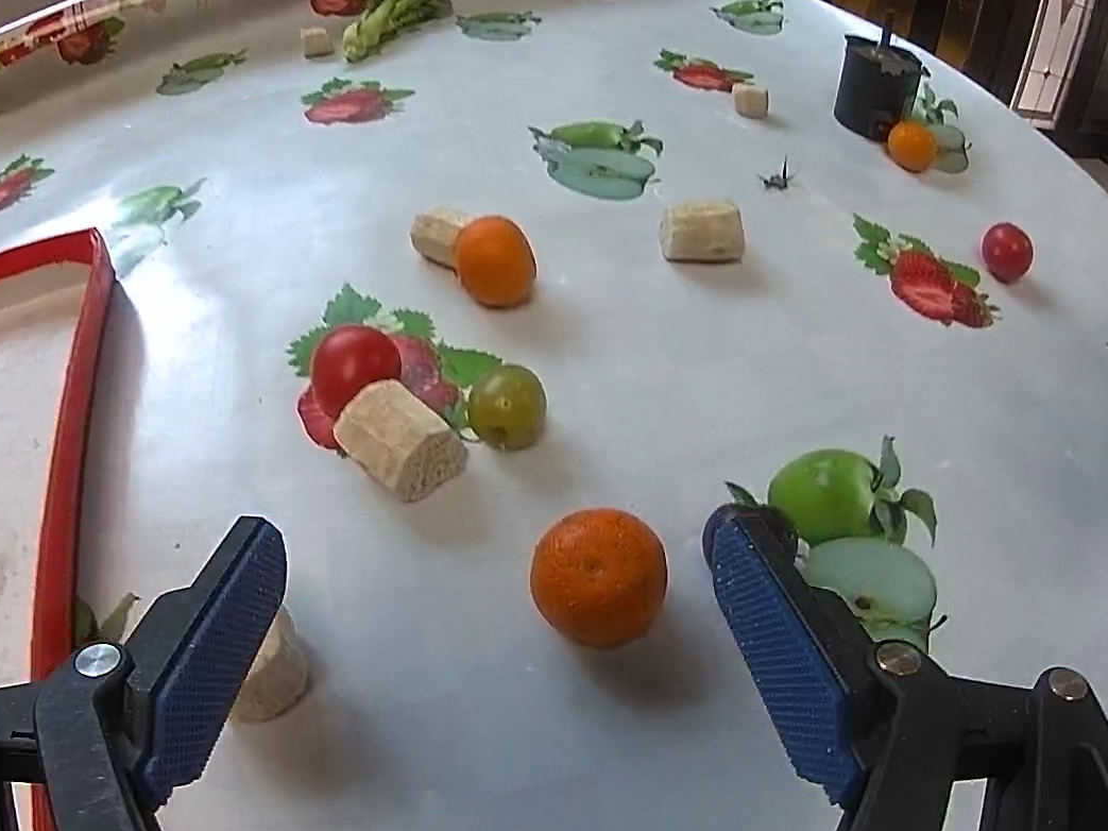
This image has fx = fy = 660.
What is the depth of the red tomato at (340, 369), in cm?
22.7
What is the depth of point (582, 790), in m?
0.138
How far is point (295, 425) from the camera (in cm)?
22.4
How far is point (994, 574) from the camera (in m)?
0.168
